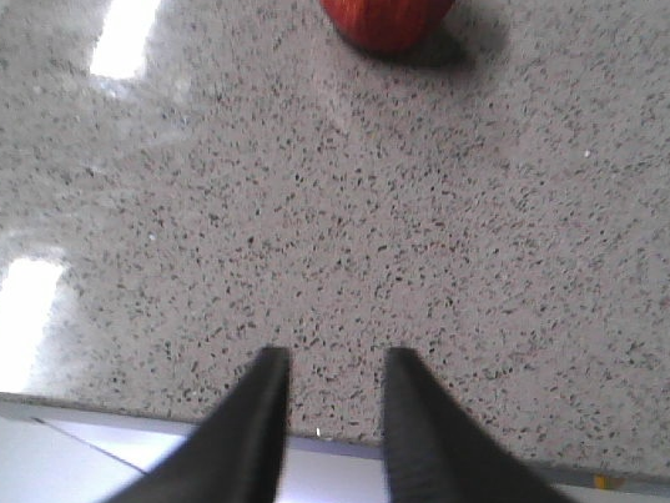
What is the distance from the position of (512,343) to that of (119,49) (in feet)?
0.743

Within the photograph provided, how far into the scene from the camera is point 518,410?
0.236m

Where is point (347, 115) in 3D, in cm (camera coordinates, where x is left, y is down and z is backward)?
(-0.6, -6.5, -29.1)

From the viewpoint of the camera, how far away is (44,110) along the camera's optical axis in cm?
28.1

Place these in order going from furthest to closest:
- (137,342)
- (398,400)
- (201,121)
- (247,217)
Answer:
(201,121) > (247,217) > (137,342) > (398,400)

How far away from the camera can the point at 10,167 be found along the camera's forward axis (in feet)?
0.877

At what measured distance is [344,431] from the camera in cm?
22.9

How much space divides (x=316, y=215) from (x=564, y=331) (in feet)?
0.369

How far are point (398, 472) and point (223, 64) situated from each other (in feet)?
0.812

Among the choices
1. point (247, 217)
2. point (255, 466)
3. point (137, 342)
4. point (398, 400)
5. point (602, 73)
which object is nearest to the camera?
point (255, 466)

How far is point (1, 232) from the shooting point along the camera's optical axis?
25.4 cm

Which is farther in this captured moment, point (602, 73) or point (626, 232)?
point (602, 73)

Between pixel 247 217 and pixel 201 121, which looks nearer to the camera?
pixel 247 217

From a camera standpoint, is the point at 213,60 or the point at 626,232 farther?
the point at 213,60

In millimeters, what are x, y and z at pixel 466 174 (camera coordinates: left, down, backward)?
(-60, -35, -280)

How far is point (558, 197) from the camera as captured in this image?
278 millimetres

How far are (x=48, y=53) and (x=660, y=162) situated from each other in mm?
294

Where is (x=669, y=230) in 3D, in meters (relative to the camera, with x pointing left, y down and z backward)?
(-0.148, -0.009, -0.274)

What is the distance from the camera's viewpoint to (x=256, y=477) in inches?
3.12

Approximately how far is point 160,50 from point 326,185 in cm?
11.0

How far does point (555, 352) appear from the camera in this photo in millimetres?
246

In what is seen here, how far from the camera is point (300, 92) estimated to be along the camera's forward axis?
29.5cm

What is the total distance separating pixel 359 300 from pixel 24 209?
14.4 cm
